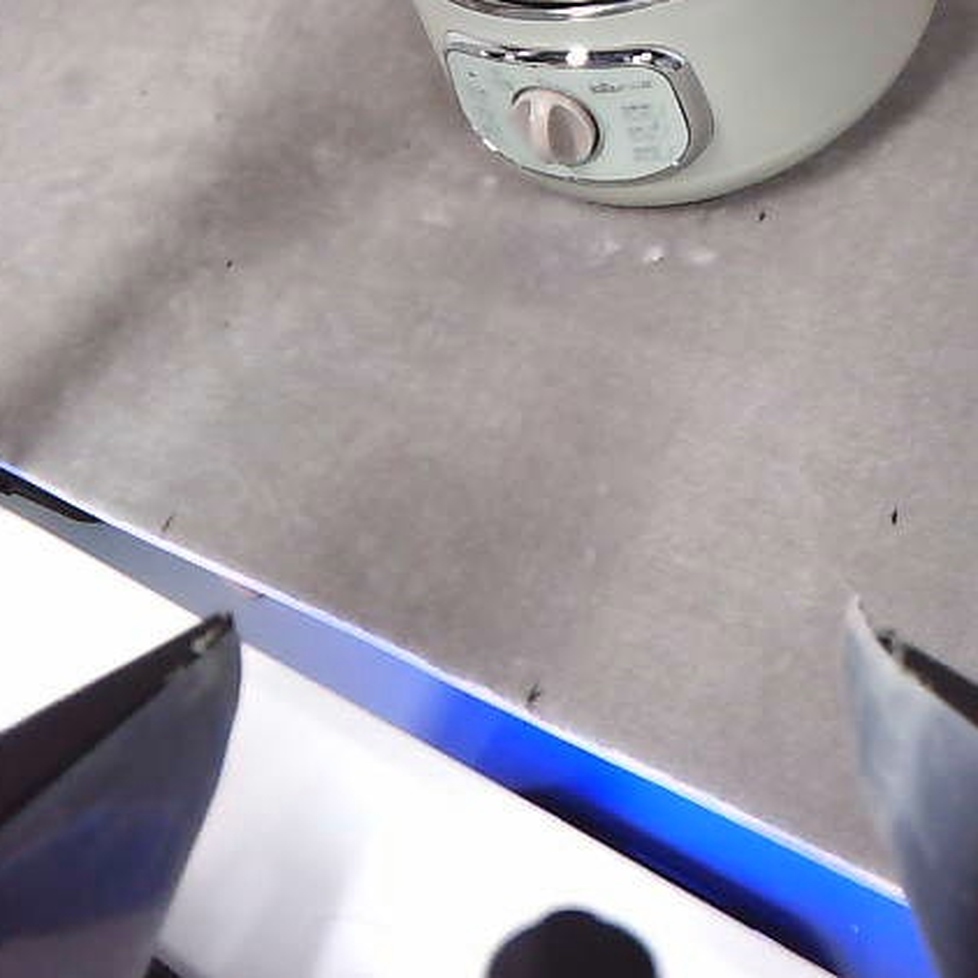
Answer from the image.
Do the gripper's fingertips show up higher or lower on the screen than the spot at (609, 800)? Higher.
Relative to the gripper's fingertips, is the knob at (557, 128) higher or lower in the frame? Higher.
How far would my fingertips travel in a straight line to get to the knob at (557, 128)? About 35.1 cm.
